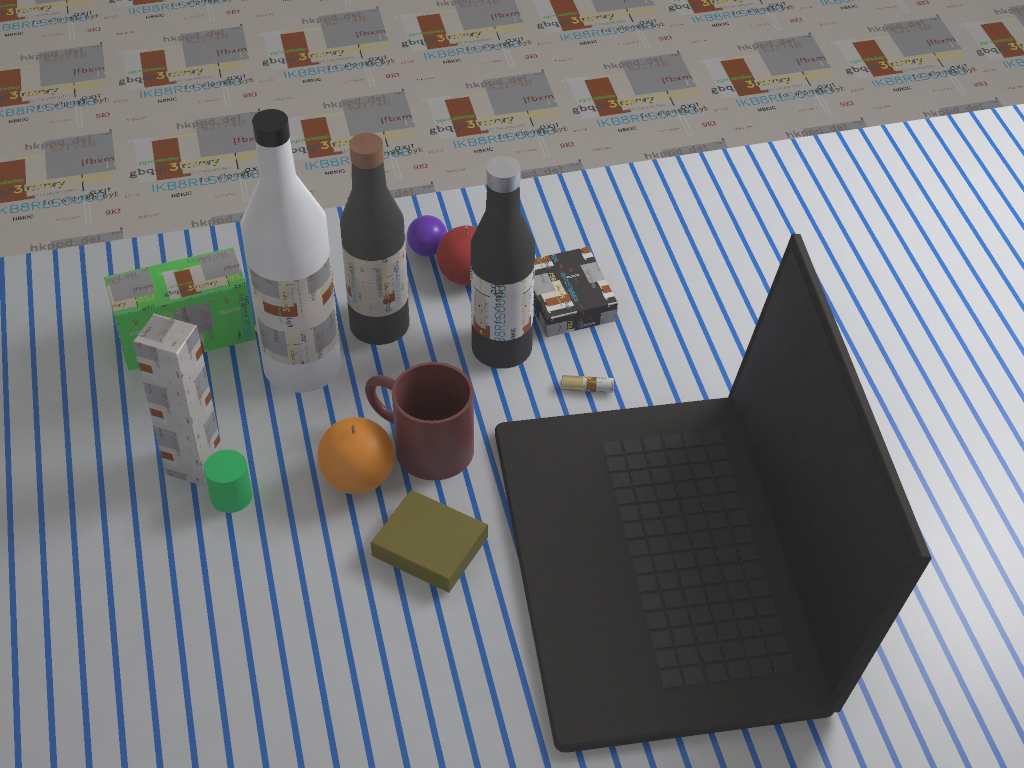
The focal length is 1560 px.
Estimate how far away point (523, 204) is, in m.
1.685
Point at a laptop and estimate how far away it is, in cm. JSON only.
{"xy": [714, 542], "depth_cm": 137.3}
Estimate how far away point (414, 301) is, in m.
1.586
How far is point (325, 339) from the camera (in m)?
1.466
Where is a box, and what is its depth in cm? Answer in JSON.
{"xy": [571, 293], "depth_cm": 155.6}
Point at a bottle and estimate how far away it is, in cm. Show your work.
Location: (502, 272)
Endpoints: (471, 262), (534, 262)
Apparent span = 534 - 471 = 63 px
Physical span ~ 5.8 cm
Distance from the camera = focal length * physical span / apparent span = 1560 * 5.8 / 63 = 143.6 cm
